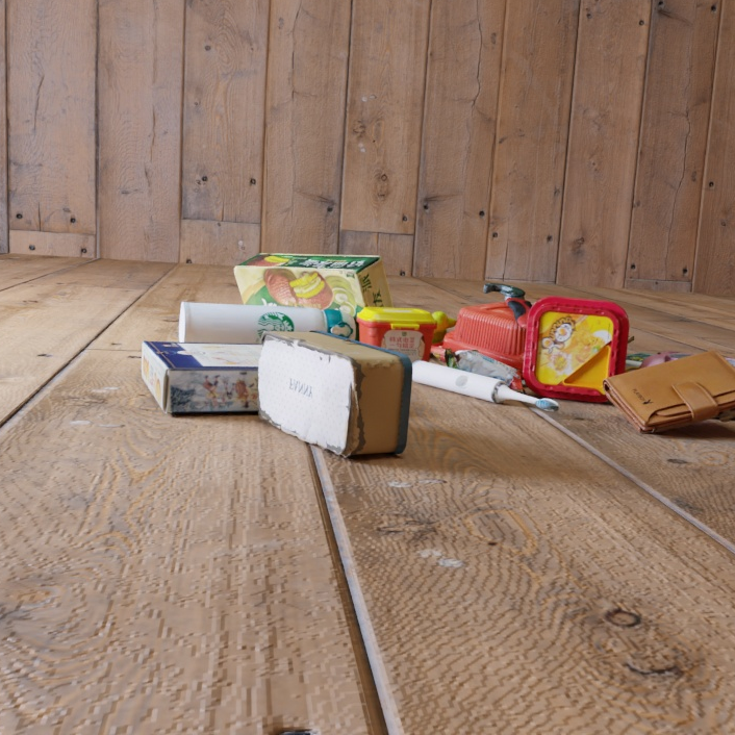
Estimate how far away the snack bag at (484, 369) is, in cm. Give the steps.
Edge pixels: (445, 351), (521, 379)
True size across the view: about 9.4 cm
Size in the image = sqrt((521 - 445)^2 + (379 - 351)^2) = 81 px
Focal length: about 960 px
Distance from the camera = focal length * true size / size in the image = 960 * 9.4 / 81 = 111.4 cm
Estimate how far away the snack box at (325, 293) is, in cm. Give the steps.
Edge pixels: (239, 294), (391, 297)
True size across the view: about 21.8 cm
Size in the image = sqrt((391 - 239)^2 + (297 - 294)^2) = 152 px
Distance from the camera = focal length * true size / size in the image = 960 * 21.8 / 152 = 137.7 cm
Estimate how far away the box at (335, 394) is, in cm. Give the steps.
Edge pixels: (257, 392), (411, 392)
True size across the view: about 13.1 cm
Size in the image = 411 - 257 = 154 px
Distance from the camera = focal length * true size / size in the image = 960 * 13.1 / 154 = 81.7 cm
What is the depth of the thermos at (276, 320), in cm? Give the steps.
Edge pixels: (178, 322), (353, 326)
True size across the view: about 23.0 cm
Size in the image = sqrt((353 - 178)^2 + (326 - 322)^2) = 175 px
Distance from the camera = focal length * true size / size in the image = 960 * 23.0 / 175 = 126.2 cm
